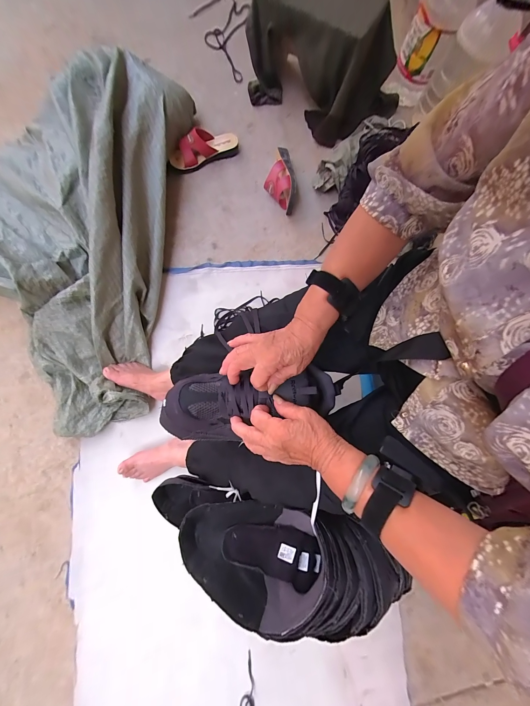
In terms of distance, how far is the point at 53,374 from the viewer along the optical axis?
28.61 inches

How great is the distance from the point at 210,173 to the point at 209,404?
881mm

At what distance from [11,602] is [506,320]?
43.58 inches

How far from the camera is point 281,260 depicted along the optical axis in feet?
2.759

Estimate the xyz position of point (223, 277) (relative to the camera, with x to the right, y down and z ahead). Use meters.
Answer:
(-0.129, -0.235, 0.822)

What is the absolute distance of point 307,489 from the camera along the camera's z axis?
0.361 m

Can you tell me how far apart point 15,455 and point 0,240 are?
0.547m

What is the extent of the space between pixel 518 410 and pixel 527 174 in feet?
0.510

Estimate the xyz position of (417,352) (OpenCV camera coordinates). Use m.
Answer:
(0.171, -0.001, 0.298)

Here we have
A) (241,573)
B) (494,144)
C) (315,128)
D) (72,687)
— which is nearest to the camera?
(494,144)

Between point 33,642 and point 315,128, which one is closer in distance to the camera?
point 33,642

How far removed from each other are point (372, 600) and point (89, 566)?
676mm

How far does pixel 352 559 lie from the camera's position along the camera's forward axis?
0.417m

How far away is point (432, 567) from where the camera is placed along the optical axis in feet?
0.699

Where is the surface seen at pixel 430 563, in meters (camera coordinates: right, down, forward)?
(0.133, 0.169, 0.214)

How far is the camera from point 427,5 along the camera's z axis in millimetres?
780

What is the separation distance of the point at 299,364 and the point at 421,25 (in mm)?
1188

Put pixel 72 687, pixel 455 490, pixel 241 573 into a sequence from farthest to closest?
pixel 72 687 → pixel 241 573 → pixel 455 490

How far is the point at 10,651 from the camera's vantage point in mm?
620

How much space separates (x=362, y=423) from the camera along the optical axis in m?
0.378

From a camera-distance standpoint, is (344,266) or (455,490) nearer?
(344,266)

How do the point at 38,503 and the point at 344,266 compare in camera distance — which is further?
the point at 38,503

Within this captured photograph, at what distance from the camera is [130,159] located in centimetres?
75.1
